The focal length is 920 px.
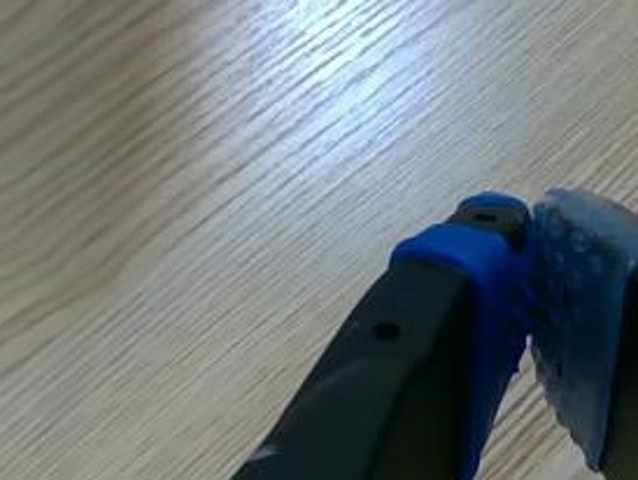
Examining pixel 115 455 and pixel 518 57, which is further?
pixel 518 57

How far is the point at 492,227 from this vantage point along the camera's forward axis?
11.5 cm

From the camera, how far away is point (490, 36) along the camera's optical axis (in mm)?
215

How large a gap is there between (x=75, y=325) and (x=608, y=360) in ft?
0.41

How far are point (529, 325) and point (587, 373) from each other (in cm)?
1.3

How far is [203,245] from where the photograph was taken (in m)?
0.20

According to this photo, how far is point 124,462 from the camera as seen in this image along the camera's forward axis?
189 mm

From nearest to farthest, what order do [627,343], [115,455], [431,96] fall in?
[627,343] → [115,455] → [431,96]

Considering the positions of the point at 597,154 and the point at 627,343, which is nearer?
the point at 627,343

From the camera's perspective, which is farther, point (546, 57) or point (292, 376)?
point (546, 57)

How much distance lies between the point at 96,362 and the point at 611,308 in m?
0.12

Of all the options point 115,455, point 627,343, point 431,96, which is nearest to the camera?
point 627,343

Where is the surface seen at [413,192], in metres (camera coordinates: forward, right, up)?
(0.203, 0.021, 0.011)

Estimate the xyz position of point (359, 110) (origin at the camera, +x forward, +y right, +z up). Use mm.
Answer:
(210, 10, 30)

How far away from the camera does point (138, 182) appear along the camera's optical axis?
0.679 ft

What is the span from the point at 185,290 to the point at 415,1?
0.286 feet

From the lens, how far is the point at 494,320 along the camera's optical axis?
114mm

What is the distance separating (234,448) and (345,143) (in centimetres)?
7.0

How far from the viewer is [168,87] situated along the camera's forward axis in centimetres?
21.4

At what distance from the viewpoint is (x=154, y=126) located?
21.1 cm

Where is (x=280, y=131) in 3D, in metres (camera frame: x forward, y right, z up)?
(0.209, -0.008, 0.025)

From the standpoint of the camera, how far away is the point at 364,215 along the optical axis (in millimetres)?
202

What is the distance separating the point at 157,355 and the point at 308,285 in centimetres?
3.4
